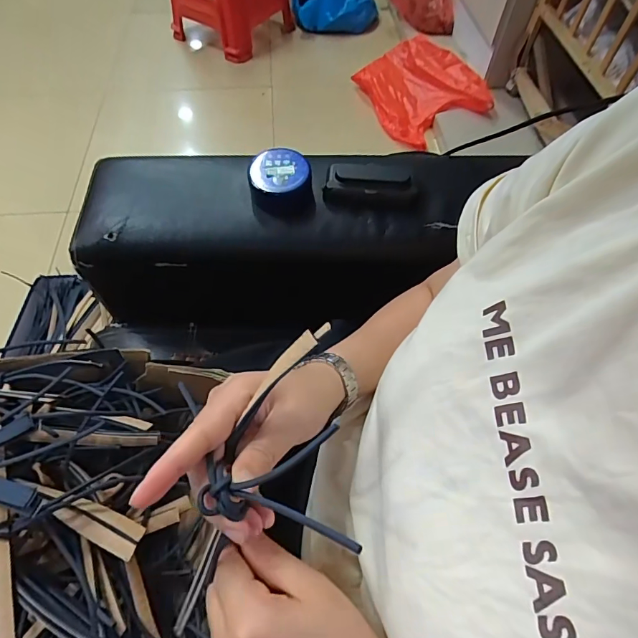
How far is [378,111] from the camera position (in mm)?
1339

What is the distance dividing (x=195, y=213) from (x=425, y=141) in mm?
1052

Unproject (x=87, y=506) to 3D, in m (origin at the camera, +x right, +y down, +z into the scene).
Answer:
(-0.159, 0.129, 0.295)

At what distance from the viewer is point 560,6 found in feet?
3.698

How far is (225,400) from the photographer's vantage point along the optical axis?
0.796ft

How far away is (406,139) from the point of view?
52.48 inches

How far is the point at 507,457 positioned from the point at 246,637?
0.156 m

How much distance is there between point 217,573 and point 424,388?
0.158m

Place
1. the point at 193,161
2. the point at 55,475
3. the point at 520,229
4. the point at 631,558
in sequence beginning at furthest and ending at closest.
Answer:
1. the point at 193,161
2. the point at 55,475
3. the point at 520,229
4. the point at 631,558

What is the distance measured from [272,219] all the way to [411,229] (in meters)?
0.157

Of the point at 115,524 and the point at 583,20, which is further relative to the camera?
the point at 583,20

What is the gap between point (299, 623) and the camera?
21.7 centimetres

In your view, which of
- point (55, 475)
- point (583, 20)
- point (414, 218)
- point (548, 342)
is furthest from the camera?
point (583, 20)

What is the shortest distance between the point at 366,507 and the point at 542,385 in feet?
0.437

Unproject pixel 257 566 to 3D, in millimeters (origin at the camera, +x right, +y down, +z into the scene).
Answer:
(-35, 142, 245)

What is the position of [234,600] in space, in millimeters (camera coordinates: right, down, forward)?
(-44, 148, 225)

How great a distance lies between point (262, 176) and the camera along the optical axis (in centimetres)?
47.0

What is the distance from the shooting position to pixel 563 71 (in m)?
1.232

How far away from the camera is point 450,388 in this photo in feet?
0.801

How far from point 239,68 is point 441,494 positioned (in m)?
1.598

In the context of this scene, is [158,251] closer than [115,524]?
No

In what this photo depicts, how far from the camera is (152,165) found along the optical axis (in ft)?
1.725

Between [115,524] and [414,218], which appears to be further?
[414,218]
